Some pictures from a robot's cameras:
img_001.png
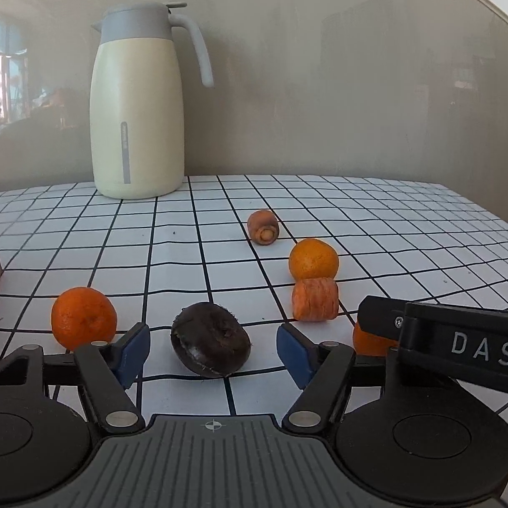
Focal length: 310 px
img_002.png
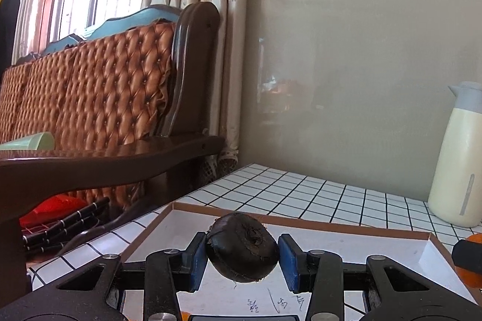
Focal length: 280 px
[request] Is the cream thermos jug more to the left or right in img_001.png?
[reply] left
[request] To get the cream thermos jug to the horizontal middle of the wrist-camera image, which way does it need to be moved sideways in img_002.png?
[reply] left
